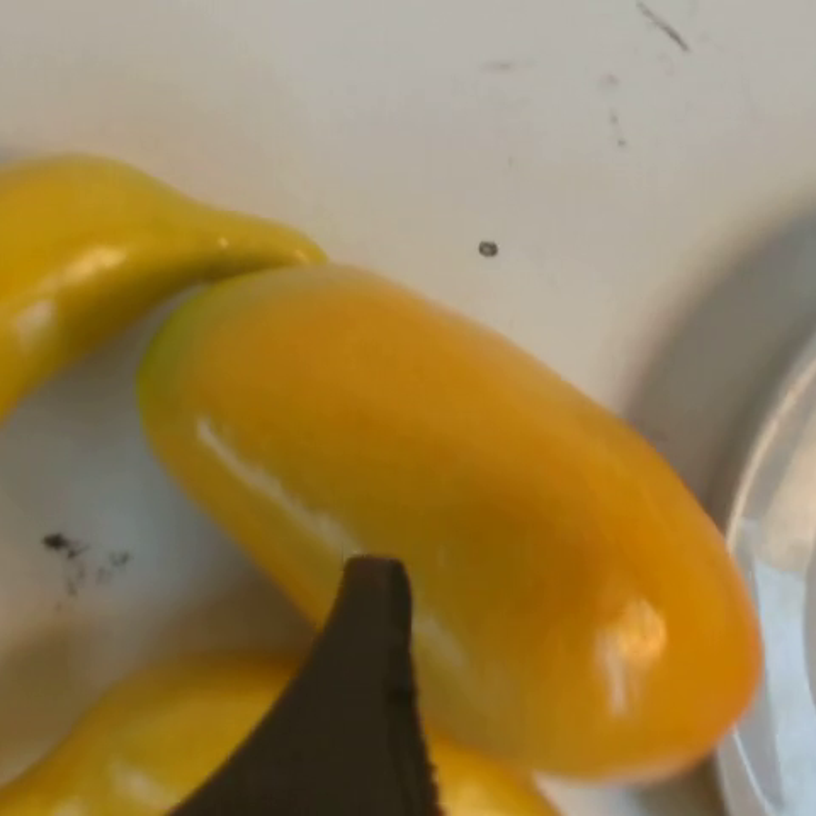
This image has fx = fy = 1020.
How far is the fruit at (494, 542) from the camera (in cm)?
15.9
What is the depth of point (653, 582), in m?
0.147
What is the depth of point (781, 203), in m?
0.228
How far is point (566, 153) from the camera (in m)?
0.219
